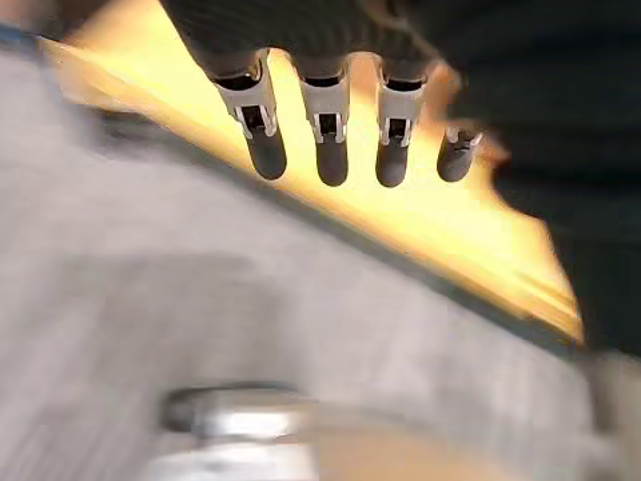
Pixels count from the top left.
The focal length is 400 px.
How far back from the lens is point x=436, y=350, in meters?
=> 0.617 meters
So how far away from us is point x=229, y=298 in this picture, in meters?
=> 0.566 meters
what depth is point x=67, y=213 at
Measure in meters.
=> 0.557 meters
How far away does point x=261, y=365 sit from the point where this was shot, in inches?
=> 21.4 inches
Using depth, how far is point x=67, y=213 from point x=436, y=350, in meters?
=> 0.545 meters
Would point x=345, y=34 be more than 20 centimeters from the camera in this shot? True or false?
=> false
